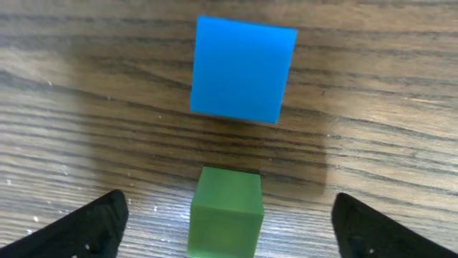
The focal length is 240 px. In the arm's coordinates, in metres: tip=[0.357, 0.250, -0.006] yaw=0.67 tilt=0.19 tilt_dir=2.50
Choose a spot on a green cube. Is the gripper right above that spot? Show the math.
Green cube: pixel (225, 214)
Where the gripper would land: (228, 203)
Offset right in the picture ≈ -0.001 m
Offset up in the picture ≈ 0.006 m, ignoring height (the point only appears below the landing spot because of the viewpoint)
Picture right, in the arm's axes = (cos(yaw), sin(yaw)) = (cos(0.67), sin(0.67)) = (0.784, 0.621)
Picture up, in the arm's axes = (-sin(yaw), cos(yaw)) = (-0.621, 0.784)
Move = offset right × picture right + offset up × picture up = -0.001 × (0.784, 0.621) + 0.006 × (-0.621, 0.784) = (-0.005, 0.004) m
Goal = tip + move = (0.357, 0.250) + (-0.005, 0.004) = (0.352, 0.254) m
Distance to move = √((-0.005)² + 0.004²) = 0.006 m
Lined up (within 0.02 m)? 0.006 < 0.02, so yes
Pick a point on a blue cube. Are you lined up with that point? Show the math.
Blue cube: pixel (243, 68)
Where the gripper would land: (228, 203)
Offset right in the picture ≈ 0.004 m
Offset up in the picture ≈ 0.055 m
Picture right, in the arm's axes = (cos(yaw), sin(yaw)) = (cos(0.67), sin(0.67)) = (0.784, 0.621)
Picture up, in the arm's axes = (-sin(yaw), cos(yaw)) = (-0.621, 0.784)
Move = offset right × picture right + offset up × picture up = 0.004 × (0.784, 0.621) + 0.055 × (-0.621, 0.784) = (-0.031, 0.046) m
Goal = tip + move = (0.357, 0.250) + (-0.031, 0.046) = (0.326, 0.296) m
Distance to move = √((-0.031)² + 0.046²) = 0.055 m
Lined up (within 0.02 m)? 0.055 ≥ 0.02, so no
